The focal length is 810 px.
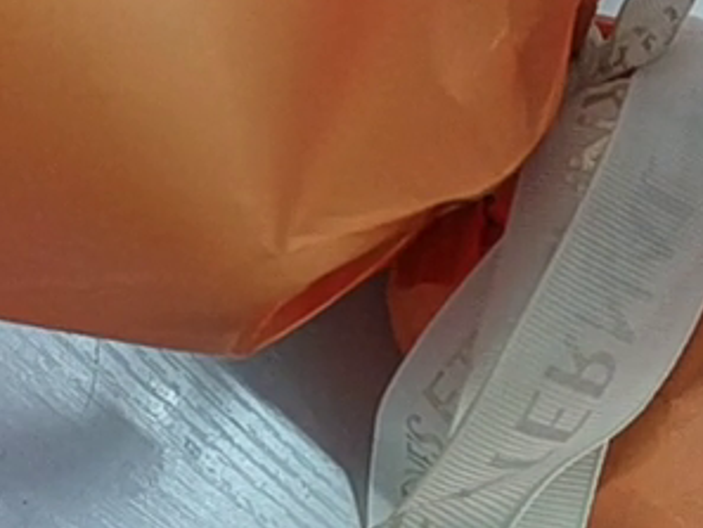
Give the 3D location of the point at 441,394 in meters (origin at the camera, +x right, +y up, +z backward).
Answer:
(0.013, -0.018, -0.112)

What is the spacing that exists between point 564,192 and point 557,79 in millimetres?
16

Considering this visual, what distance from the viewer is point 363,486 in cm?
16.9

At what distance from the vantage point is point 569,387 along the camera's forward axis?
0.346 feet

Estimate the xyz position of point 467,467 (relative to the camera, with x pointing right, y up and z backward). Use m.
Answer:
(0.015, -0.027, -0.103)

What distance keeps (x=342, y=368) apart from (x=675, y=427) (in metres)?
0.068

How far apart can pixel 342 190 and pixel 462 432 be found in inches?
1.49

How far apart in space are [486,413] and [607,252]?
28 millimetres

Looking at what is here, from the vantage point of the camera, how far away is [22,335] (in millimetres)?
130

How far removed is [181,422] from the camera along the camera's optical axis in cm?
14.6

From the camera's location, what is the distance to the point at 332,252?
96mm

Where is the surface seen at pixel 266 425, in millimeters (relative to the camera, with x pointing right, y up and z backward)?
(-17, -32, -156)

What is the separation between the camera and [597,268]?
0.353ft

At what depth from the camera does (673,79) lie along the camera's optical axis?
4.48 inches

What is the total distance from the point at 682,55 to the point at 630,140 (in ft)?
0.065

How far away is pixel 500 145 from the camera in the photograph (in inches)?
4.08

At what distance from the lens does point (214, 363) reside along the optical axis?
15.0 cm

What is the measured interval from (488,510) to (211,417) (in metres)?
0.065
